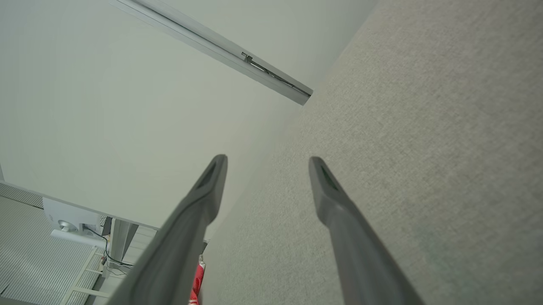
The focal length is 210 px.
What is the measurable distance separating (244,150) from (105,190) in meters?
0.70

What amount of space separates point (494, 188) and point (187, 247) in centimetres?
15.6

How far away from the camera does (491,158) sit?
0.11 m

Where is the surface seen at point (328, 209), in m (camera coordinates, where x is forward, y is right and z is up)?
(0.080, 0.022, -0.023)

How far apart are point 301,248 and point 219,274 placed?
0.919 ft

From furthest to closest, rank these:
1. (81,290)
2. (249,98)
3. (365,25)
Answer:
(81,290) → (249,98) → (365,25)

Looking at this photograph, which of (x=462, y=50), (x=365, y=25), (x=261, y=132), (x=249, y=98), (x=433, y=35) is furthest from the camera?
(x=261, y=132)

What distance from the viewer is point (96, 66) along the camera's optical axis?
62.4cm

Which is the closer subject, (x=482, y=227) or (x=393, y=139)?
(x=482, y=227)

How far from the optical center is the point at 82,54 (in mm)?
601

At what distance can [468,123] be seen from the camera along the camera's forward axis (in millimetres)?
131

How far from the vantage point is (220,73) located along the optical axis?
2.134 ft

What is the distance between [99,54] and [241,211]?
0.63m

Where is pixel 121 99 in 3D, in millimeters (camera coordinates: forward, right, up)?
(689, -499, 171)

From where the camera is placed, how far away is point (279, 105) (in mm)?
719

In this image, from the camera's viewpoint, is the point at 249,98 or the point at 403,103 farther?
the point at 249,98

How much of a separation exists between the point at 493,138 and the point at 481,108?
0.075 feet

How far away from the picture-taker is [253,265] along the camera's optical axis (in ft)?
0.99

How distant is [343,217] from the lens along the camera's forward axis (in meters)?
0.07

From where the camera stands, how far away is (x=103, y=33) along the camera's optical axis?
57.2 centimetres

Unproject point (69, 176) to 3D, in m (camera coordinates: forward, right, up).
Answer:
(0.889, -0.888, -0.119)

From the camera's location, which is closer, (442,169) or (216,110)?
(442,169)

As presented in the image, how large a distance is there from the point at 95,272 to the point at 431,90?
331.4 centimetres
